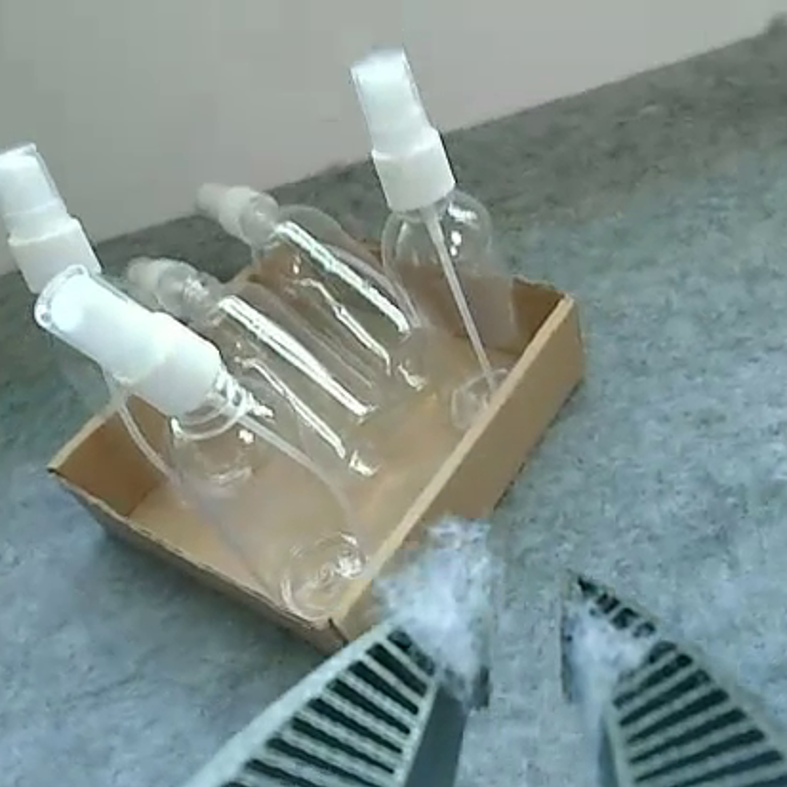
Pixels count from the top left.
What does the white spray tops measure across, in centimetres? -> 1.9
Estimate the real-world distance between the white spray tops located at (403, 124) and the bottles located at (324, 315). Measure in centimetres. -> 11.0
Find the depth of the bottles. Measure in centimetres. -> 35.5
